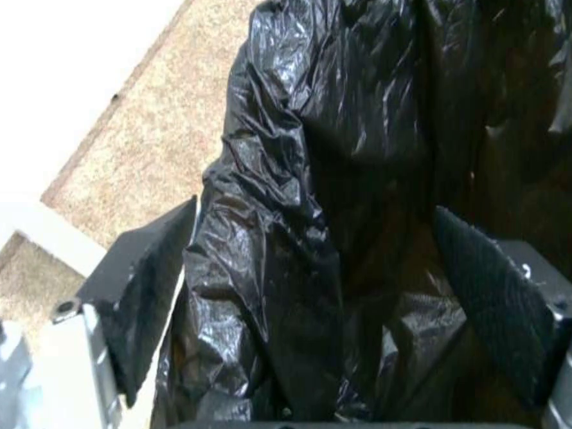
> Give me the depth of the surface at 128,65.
17.4 inches
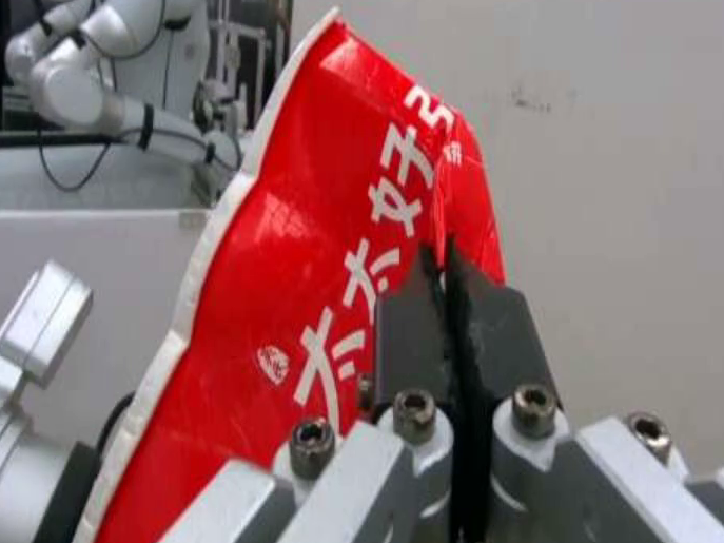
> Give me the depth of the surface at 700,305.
41.8 inches
